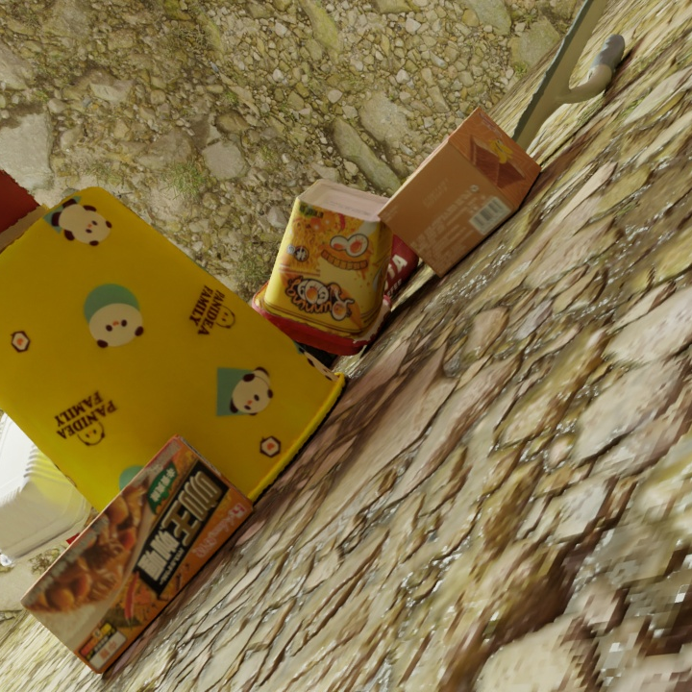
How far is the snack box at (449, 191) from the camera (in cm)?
73.3
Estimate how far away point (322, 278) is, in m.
0.73
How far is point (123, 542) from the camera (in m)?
0.59
